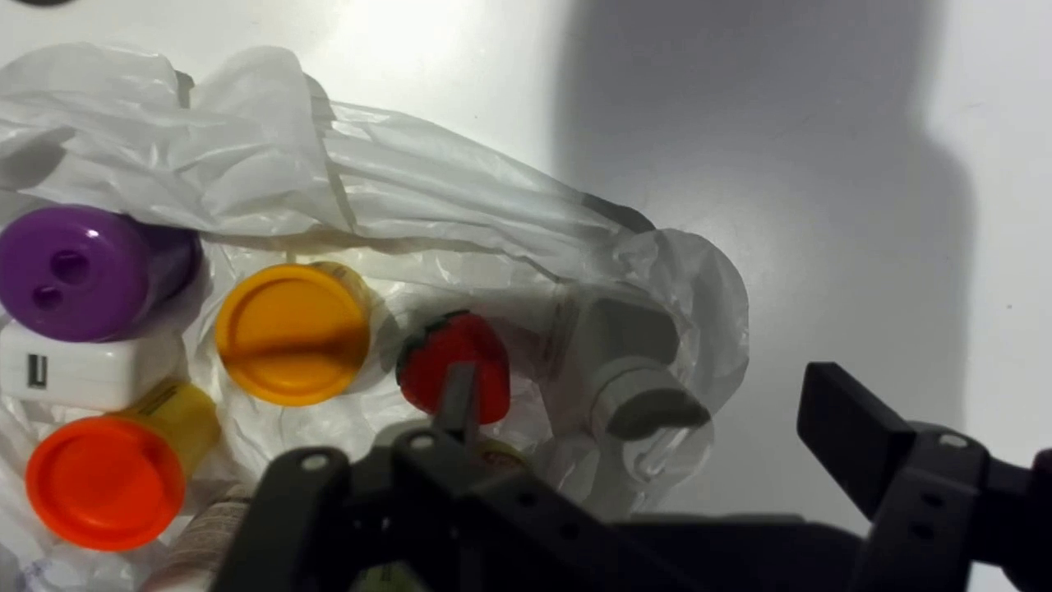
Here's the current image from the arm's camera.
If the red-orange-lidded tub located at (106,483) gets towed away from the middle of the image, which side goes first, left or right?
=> left
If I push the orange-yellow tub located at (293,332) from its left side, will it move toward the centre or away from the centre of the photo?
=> toward the centre
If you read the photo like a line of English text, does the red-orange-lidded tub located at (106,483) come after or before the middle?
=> before
